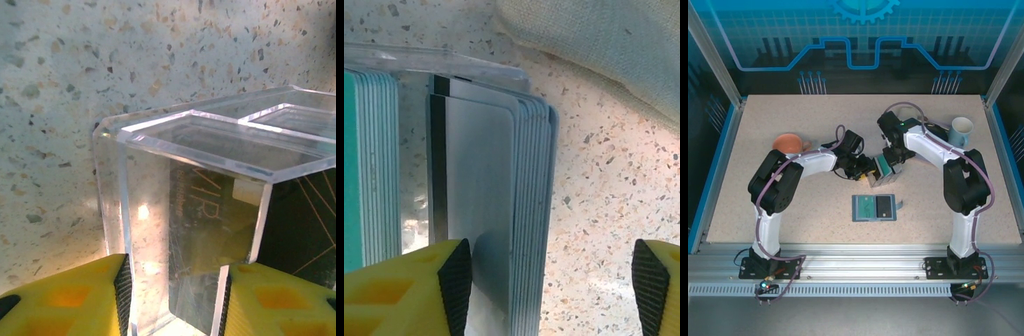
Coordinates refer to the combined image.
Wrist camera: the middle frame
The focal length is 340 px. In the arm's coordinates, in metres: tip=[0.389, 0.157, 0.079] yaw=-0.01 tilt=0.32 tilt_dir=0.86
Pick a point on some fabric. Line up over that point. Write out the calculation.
Fabric: at (643, 4)
Where the gripper would land: (552, 256)
Error right in the picture: about 0.046 m
Error up in the picture: about 0.071 m
Picture right, in the arm's axes = (cos(yaw), sin(yaw)) = (cos(-0.01), sin(-0.01)) = (1.000, -0.010)
Picture up, in the arm's axes = (-sin(yaw), cos(yaw)) = (0.010, 1.000)
Move = error right * picture right + error up * picture up = 0.046 * (1.000, -0.010) + 0.071 * (0.010, 1.000) = (0.047, 0.071) m
New position = tip + move = (0.389, 0.157) + (0.047, 0.071) = (0.436, 0.228) m
Length of the move = sqrt(0.047^2 + 0.071^2) = 0.085 m
Already lined up (within 0.02 m)? 0.085 >= 0.02, so no
